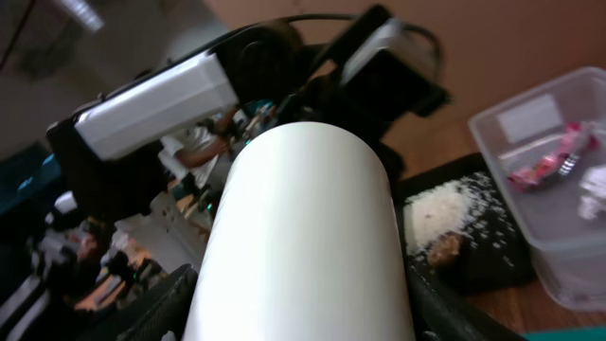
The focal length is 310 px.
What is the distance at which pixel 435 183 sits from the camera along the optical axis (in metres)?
0.627

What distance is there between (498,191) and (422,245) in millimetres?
159

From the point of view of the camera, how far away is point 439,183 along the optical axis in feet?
2.039

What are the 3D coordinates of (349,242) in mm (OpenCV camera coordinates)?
(13, 19, 79)

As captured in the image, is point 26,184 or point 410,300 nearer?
point 410,300

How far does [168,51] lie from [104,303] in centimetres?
259.0

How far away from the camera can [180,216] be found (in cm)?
41.5

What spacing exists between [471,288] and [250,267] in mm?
438

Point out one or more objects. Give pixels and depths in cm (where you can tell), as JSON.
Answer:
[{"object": "red wrapper", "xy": [543, 166], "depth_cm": 47.9}, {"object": "cup", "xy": [308, 218], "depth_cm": 8.2}, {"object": "clear tub", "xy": [555, 236]}, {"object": "napkin", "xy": [594, 189], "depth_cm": 38.3}]

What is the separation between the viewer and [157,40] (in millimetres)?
3117

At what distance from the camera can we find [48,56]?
10.766 ft

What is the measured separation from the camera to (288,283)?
0.070 metres

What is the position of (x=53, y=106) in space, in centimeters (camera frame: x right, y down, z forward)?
(-285.1, -72.2, 351.4)

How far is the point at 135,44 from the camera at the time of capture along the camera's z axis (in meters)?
3.165

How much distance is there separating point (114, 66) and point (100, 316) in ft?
9.423

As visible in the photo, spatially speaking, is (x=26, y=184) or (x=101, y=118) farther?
(x=26, y=184)

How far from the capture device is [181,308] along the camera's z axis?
80 mm

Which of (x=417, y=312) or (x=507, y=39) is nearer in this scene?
(x=417, y=312)
